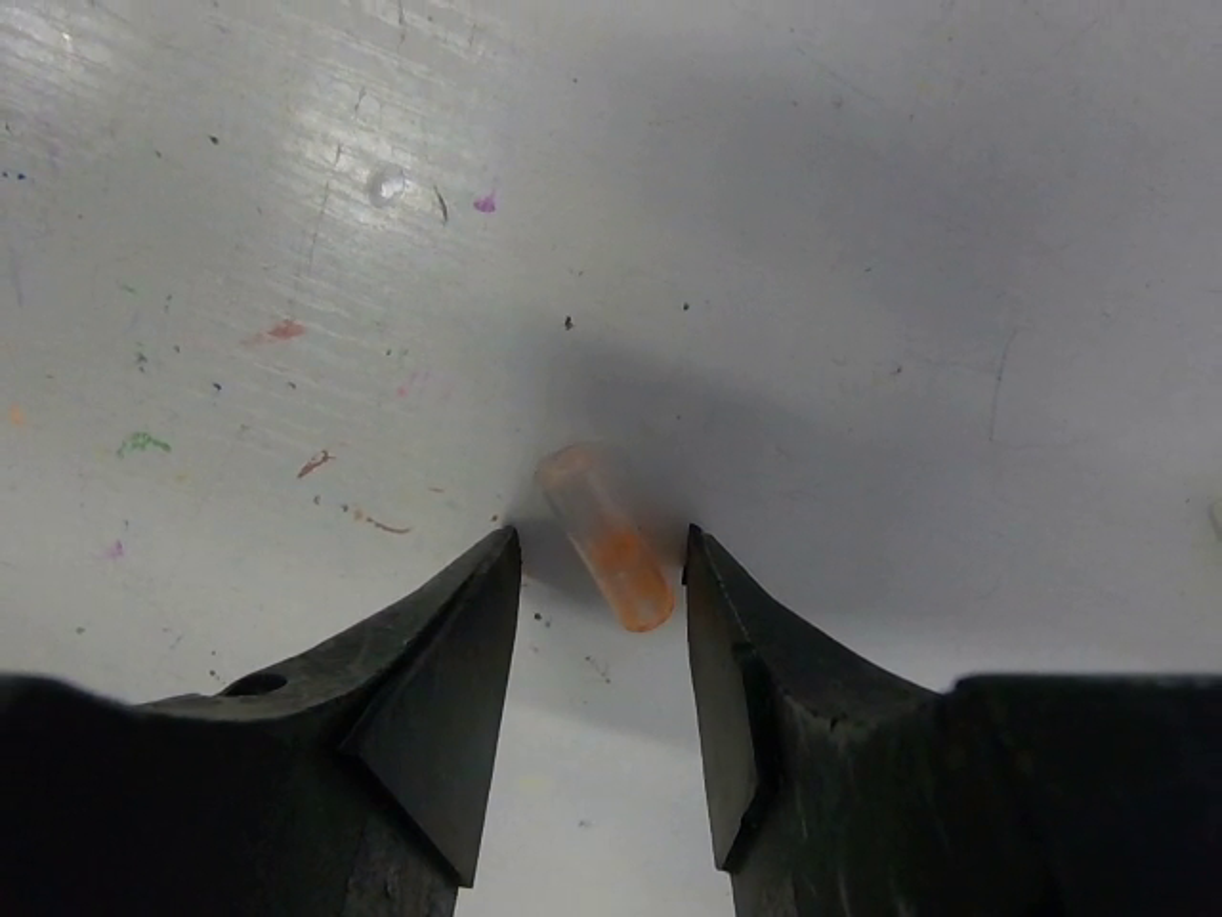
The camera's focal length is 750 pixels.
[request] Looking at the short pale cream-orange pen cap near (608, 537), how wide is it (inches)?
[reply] Something like 0.6 in.
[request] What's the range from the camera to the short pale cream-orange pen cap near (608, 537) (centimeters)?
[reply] Its depth is about 14.7 cm.
